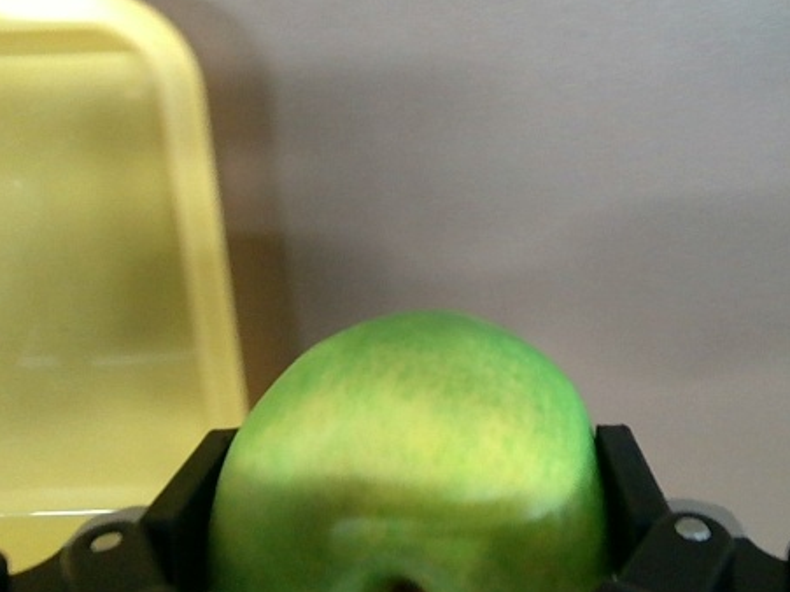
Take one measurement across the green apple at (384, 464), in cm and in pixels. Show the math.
Actual size ≈ 6.8 cm
Edge pixels: (225, 464), (596, 464)
Size in pixels = 596 - 225 = 371 px
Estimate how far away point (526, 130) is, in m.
0.27
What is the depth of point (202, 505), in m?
0.13
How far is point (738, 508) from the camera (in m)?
0.33
